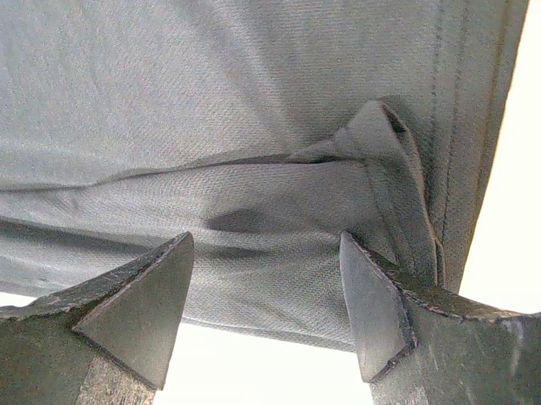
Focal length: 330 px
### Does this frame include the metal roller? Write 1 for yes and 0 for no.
0

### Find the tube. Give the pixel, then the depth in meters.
This photo doesn't show any tube.

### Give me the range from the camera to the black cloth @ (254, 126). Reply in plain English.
It's roughly 0.136m from the lens.

